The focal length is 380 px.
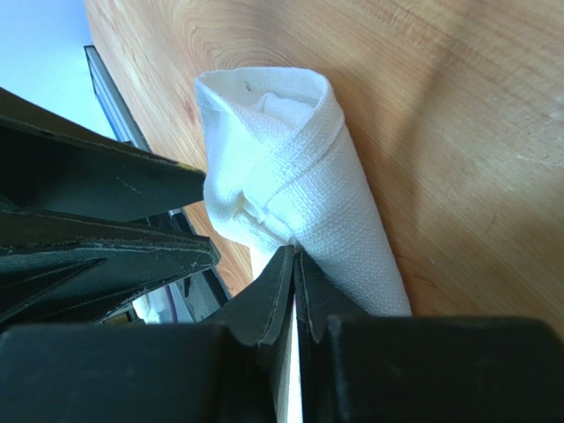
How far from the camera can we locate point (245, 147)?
115mm

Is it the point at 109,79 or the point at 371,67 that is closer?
the point at 371,67

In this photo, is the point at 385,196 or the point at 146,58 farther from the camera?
the point at 146,58

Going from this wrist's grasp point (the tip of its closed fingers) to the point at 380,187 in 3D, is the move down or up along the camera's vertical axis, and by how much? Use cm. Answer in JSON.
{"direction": "up", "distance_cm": 2.4}

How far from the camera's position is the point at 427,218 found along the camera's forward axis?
0.10 m

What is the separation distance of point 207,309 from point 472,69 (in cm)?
32.7

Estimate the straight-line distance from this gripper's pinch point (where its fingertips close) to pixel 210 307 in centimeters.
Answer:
22.5

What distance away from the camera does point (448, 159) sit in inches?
3.46

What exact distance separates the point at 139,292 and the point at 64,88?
589 mm

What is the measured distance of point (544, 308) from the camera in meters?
0.08

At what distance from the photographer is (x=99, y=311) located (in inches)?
5.04

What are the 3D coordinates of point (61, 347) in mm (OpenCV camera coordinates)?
(-19, 12, 34)

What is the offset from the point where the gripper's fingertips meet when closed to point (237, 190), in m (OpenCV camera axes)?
(-0.019, -0.023, -0.029)

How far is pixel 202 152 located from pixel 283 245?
145 mm

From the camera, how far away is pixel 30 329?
1.38 inches

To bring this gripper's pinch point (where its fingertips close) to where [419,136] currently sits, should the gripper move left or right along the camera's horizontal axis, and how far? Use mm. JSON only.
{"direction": "right", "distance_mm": 29}

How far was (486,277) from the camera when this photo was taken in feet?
0.29

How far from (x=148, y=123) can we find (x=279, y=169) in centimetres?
29.3

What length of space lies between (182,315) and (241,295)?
0.38m

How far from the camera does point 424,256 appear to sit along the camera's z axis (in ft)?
0.34

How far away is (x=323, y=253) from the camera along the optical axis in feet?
0.35

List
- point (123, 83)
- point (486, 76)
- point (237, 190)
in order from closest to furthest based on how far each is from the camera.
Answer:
point (486, 76)
point (237, 190)
point (123, 83)

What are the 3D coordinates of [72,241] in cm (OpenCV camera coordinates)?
(-5.7, 0.8, 10.5)

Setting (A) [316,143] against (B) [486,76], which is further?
(A) [316,143]

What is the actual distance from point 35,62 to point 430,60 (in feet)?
2.07

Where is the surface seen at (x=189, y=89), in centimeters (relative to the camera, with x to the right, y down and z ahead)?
(-5.6, -7.4, 23.1)

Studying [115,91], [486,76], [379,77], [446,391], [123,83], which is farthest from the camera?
[115,91]
